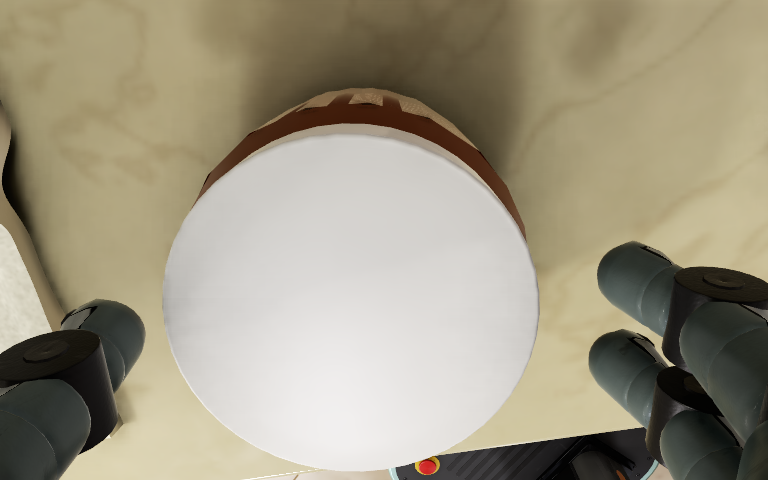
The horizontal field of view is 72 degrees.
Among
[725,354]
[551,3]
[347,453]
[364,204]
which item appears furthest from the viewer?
[551,3]

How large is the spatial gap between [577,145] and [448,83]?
0.185 feet

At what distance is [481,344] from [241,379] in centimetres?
6.1

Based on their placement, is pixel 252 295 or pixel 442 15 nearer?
pixel 252 295

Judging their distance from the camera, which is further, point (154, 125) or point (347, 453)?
point (154, 125)

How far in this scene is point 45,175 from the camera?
8.23 inches

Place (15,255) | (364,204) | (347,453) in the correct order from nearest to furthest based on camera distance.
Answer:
(364,204), (347,453), (15,255)

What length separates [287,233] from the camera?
120mm

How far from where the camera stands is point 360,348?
0.428ft

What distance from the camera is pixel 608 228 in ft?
0.713

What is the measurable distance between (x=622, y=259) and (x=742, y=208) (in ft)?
0.453

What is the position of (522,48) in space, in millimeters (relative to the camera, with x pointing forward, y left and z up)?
(194, -51, 71)

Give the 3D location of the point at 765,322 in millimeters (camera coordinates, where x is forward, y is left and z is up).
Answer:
(82, -59, -13)

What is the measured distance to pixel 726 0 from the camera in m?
0.188

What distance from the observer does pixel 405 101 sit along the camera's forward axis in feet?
0.554

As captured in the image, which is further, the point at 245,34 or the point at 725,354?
the point at 245,34

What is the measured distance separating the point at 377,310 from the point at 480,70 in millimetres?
112

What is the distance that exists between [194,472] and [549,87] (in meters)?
0.240

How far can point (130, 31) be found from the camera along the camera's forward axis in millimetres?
191

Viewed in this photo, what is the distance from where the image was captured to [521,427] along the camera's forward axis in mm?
251

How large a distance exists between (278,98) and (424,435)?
132 millimetres

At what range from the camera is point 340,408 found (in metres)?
0.136

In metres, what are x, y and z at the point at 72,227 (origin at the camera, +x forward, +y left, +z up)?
(0.216, 0.128, 0.005)
